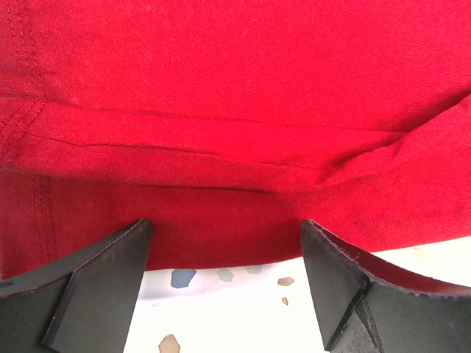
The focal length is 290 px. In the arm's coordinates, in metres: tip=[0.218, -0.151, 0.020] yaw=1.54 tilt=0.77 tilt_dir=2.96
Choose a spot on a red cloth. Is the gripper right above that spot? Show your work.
Red cloth: at (224, 121)
Spot straight below the gripper: (223, 224)
Offset right in the picture: about 0.000 m
Offset up in the picture: about 0.054 m
Picture right, in the arm's axes = (cos(yaw), sin(yaw)) = (cos(1.54), sin(1.54)) = (0.031, 1.000)
Picture up, in the arm's axes = (-sin(yaw), cos(yaw)) = (-1.000, 0.031)
Move = offset right * picture right + offset up * picture up = 0.000 * (0.031, 1.000) + 0.054 * (-1.000, 0.031) = (-0.054, 0.002) m
Goal = tip + move = (0.218, -0.151) + (-0.054, 0.002) = (0.164, -0.149) m
Distance to move = sqrt((-0.054)^2 + 0.002^2) = 0.054 m
Lined up (within 0.02 m)? 0.054 >= 0.02, so no
